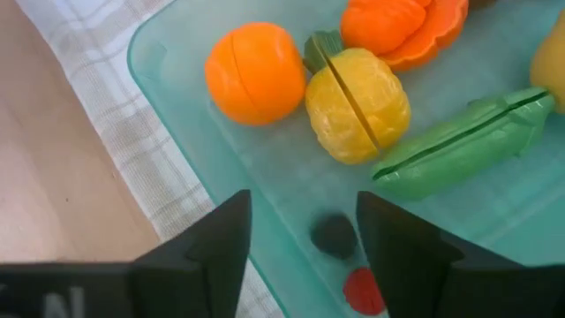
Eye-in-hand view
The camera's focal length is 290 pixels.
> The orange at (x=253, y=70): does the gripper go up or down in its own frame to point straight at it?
Up.
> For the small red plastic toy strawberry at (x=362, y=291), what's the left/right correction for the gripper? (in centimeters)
Right by 3.2 centimeters.
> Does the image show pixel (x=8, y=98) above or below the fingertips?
Above.
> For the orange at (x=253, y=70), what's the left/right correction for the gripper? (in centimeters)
Left by 2.4 centimeters.
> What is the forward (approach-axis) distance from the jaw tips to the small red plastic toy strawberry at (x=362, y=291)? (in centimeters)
Roughly 2.1 centimeters.
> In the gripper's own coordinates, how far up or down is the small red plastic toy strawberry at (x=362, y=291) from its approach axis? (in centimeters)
Down by 6.5 centimeters.
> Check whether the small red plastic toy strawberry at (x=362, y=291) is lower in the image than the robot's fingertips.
Yes.
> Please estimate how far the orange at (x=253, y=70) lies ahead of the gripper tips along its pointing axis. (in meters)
Roughly 0.046 meters.
